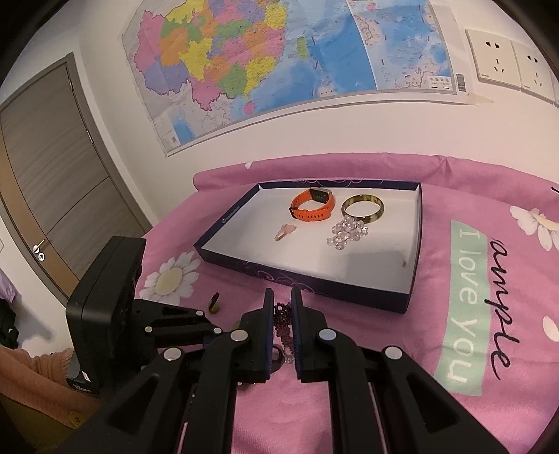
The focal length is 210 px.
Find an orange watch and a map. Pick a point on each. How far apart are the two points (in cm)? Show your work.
Orange watch: pixel (319, 194), depth ≈ 32.8 cm
Map: pixel (212, 65), depth ≈ 35.2 cm
Gap in the image plane ≈ 39.9 cm
Depth gap = 35.2 - 32.8 = 2.4 cm
Total distance = sqrt(gap in the image plane^2 + depth gap^2) = sqrt(39.9^2 + 2.4^2) = 40.0 cm
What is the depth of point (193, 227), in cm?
43.2
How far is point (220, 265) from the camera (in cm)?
29.9
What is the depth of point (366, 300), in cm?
17.4
